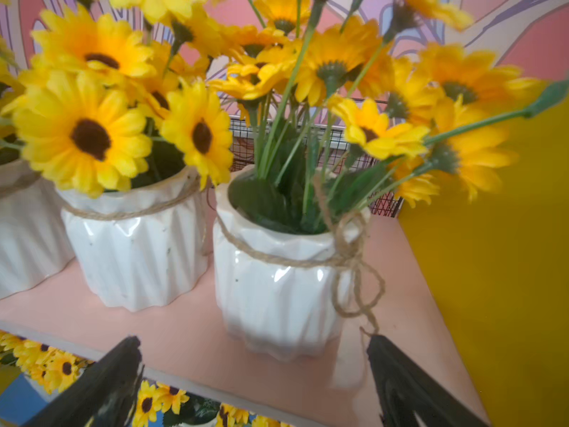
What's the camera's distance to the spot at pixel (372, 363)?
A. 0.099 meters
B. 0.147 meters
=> A
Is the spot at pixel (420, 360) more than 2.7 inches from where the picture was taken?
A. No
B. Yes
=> B
